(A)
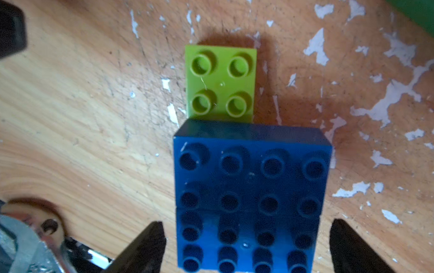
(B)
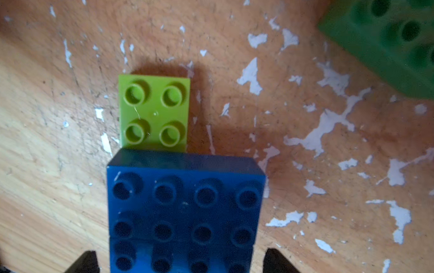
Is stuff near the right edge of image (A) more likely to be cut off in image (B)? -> No
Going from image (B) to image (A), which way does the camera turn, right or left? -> Left
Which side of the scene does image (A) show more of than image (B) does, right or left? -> Left
